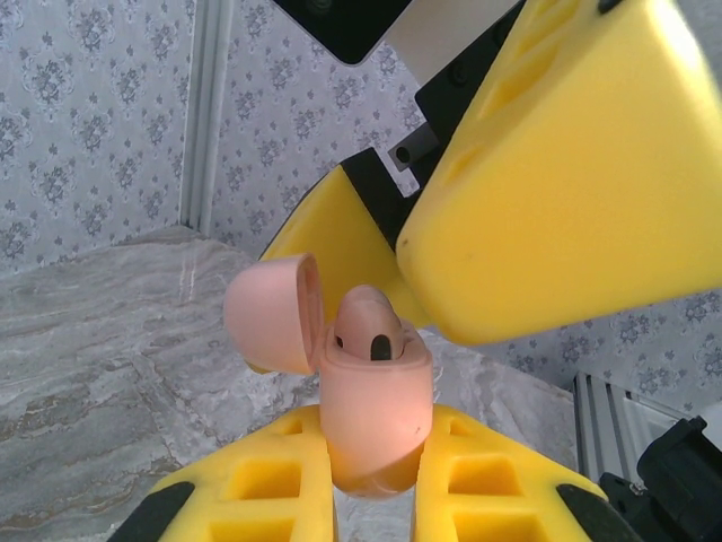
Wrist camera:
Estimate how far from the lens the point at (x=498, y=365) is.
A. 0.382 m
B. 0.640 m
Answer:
B
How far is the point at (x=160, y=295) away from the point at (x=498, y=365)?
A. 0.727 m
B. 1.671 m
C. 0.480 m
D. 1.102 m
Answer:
C
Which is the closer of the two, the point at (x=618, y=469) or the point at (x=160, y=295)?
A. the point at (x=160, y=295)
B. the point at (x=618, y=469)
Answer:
B
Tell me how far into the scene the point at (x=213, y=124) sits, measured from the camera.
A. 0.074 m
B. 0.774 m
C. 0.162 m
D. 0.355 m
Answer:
B
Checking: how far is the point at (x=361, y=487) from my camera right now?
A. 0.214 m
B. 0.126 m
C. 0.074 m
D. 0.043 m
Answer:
C
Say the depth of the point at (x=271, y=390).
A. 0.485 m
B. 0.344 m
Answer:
A
